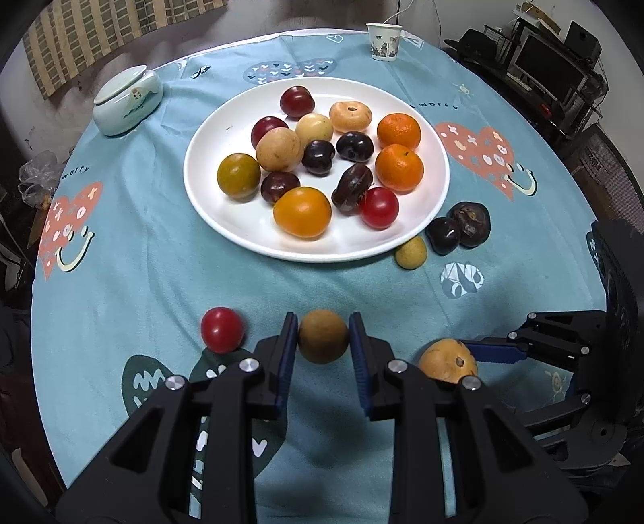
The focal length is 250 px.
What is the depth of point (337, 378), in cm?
15.5
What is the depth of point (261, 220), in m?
0.20
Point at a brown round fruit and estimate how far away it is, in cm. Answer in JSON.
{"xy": [323, 330], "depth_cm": 11.2}
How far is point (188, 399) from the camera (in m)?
0.06
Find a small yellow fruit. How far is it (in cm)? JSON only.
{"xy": [410, 255], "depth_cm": 17.7}
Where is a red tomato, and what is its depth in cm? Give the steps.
Position in the image: (378, 206)
Endpoints: (363, 196), (395, 219)
Size in the image = √((395 − 363)² + (219 − 196)²) = 39 px
Physical size ≈ 3.0 cm
Distance from the camera = focal length × physical size ÷ size in the image = 250 × 3.0 ÷ 39 = 19.2 cm
